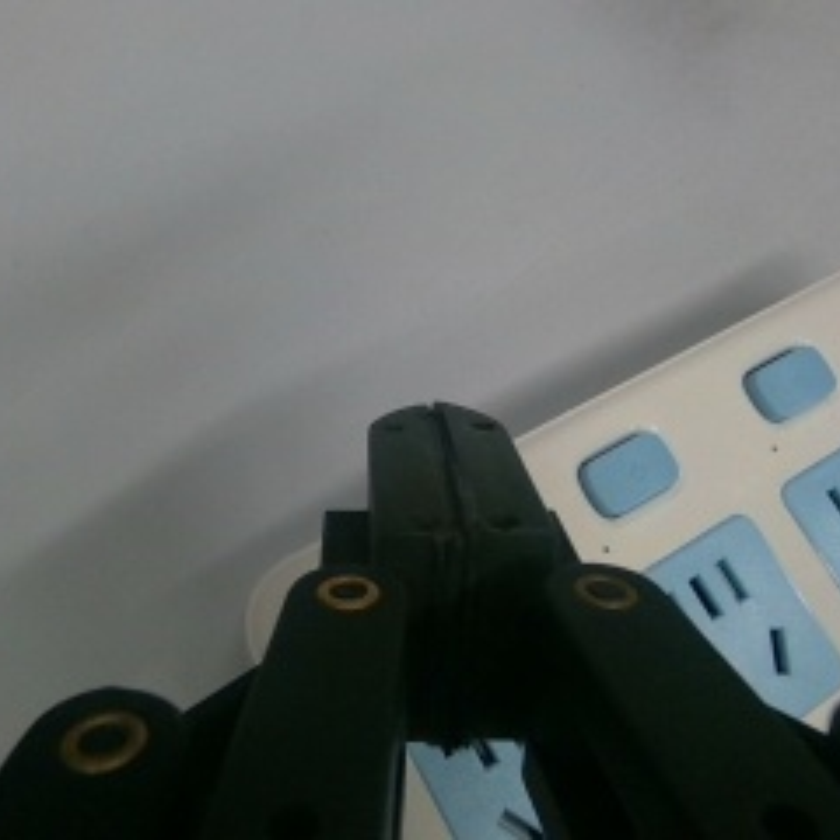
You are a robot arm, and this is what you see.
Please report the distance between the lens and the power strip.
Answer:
14.5 cm
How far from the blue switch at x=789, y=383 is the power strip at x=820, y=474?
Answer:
1.9 cm
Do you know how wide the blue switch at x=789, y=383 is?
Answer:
1.2 cm
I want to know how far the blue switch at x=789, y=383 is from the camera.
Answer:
14.9 cm
